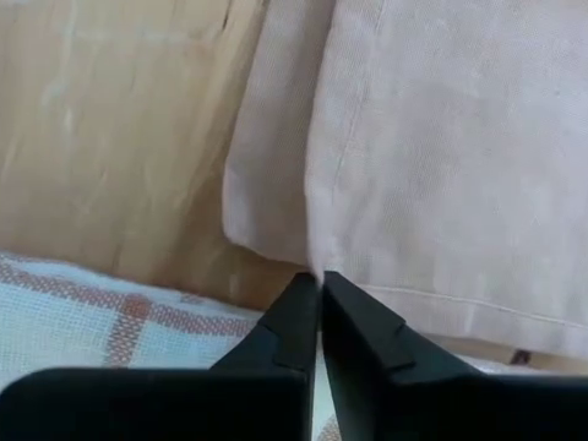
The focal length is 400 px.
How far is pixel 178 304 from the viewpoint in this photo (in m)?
0.103

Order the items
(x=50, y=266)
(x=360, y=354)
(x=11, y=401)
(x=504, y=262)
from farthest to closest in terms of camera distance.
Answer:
(x=504, y=262) → (x=50, y=266) → (x=360, y=354) → (x=11, y=401)

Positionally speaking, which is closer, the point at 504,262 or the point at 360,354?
the point at 360,354

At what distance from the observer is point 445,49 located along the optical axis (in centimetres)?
12.0

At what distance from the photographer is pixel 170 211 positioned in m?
0.112

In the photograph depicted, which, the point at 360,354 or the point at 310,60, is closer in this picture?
the point at 360,354

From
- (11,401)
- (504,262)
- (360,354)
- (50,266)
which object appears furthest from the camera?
(504,262)

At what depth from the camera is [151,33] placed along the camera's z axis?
0.333 feet

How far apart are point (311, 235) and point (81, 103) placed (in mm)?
73

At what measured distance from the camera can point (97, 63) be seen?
10.0 cm

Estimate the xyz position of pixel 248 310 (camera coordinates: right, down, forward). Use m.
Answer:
(-0.014, 0.027, 0.117)

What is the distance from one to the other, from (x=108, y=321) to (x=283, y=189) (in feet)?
0.192

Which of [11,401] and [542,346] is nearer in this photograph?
[11,401]

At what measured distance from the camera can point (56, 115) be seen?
3.95 inches

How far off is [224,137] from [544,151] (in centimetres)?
10.2

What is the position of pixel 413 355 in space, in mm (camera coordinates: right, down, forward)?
(19, 21, 63)

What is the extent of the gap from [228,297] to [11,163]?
7.0 cm

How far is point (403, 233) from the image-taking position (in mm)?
125

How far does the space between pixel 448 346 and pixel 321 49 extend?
0.104m

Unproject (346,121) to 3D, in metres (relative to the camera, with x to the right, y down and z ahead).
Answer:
(0.015, -0.029, 0.117)

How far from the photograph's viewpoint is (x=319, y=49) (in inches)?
4.40

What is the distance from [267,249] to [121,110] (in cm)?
5.6

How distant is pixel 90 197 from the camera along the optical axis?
0.106 metres
